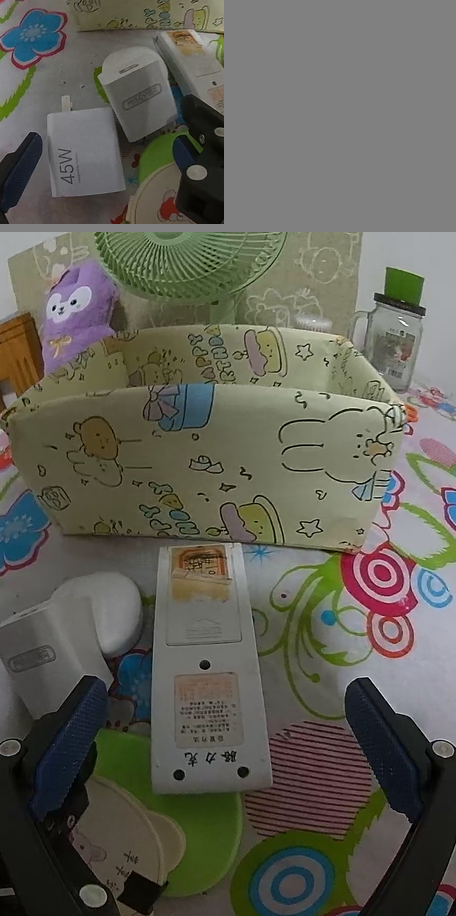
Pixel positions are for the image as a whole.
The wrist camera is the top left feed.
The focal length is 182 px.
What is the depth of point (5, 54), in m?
0.18
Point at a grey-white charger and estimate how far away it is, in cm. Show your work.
Location: (138, 95)
Endpoints: (111, 103), (168, 75)
Apparent size = sqrt((168 - 111)^2 + (103 - 75)^2) = 64 px
Physical size ≈ 4.0 cm
Depth = focal length * physical size / apparent size = 182 * 4.0 / 64 = 11.4 cm
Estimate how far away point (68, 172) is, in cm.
9.8
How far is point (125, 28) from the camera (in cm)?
18.5
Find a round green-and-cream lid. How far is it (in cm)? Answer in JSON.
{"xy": [163, 203], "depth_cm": 9.4}
